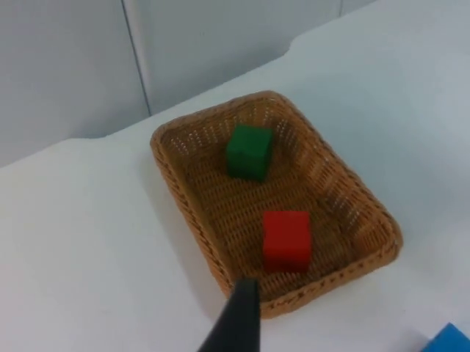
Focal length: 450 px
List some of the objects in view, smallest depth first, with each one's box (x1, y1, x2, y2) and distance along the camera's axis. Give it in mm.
red cube: [263, 211, 311, 272]; 465 mm
brown wicker basket: [151, 92, 402, 318]; 516 mm
green cube: [226, 125, 272, 182]; 546 mm

